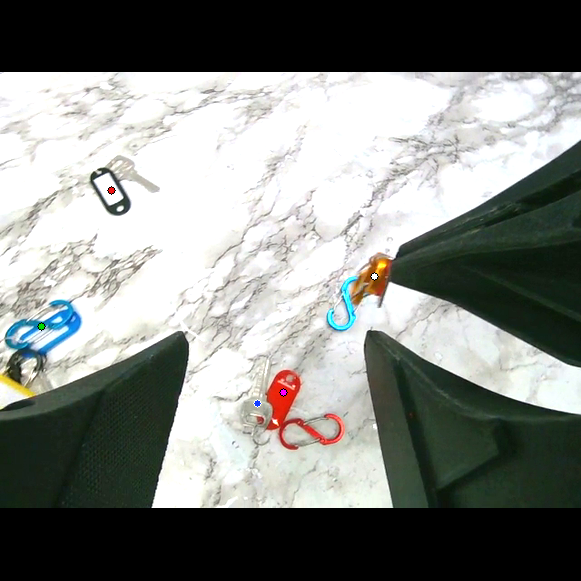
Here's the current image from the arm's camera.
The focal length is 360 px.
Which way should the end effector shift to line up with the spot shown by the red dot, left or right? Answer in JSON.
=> {"answer": "left"}
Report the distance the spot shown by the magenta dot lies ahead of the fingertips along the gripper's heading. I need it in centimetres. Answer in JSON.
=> {"answer_cm": 4.0}
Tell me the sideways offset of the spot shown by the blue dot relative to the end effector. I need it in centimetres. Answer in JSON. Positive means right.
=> {"right_cm": -2.1}
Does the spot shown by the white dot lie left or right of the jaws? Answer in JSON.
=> {"answer": "right"}
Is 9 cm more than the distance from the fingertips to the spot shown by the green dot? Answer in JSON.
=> {"answer": false}
